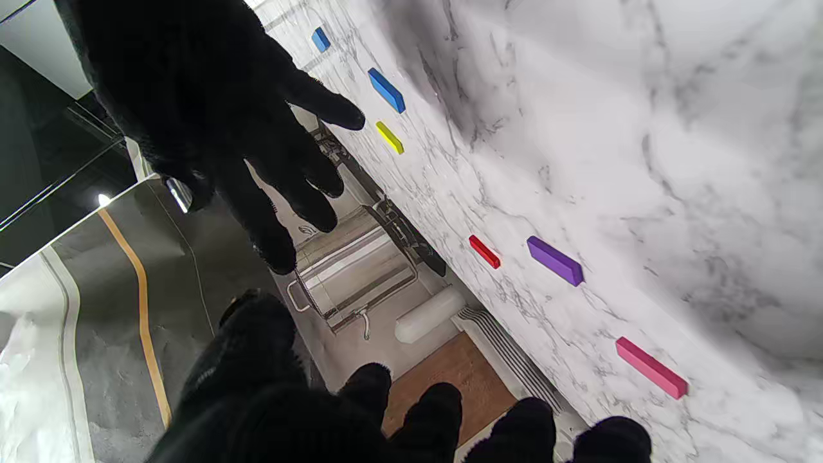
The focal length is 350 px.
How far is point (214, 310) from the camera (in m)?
0.85
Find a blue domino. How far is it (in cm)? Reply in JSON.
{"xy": [384, 87], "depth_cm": 30.9}
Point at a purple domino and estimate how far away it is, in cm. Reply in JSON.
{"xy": [547, 254], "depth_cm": 24.3}
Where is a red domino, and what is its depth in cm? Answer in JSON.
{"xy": [492, 259], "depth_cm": 38.7}
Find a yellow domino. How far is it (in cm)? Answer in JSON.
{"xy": [384, 130], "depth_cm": 42.1}
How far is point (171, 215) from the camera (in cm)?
99.3
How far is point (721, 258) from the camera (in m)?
0.13
